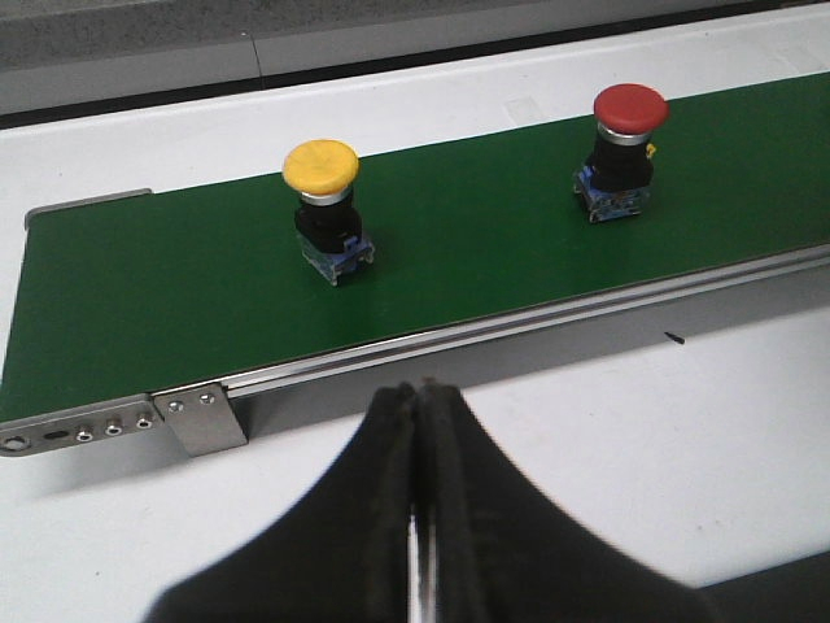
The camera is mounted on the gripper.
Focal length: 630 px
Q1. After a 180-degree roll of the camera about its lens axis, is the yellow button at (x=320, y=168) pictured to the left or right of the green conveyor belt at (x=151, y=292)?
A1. left

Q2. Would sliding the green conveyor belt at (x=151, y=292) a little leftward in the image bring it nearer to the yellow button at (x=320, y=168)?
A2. no

